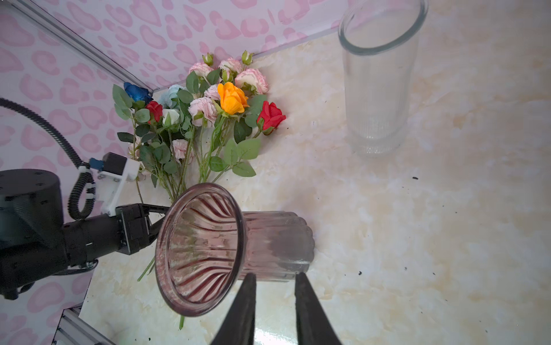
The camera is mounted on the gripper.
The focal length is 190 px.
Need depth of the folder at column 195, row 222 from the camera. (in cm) This photo doesn't show any folder.
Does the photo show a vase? Yes.
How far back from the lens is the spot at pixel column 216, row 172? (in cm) I'd estimate 47.0 cm.
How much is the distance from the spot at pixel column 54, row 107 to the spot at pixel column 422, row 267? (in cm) Approximately 94.6 cm.
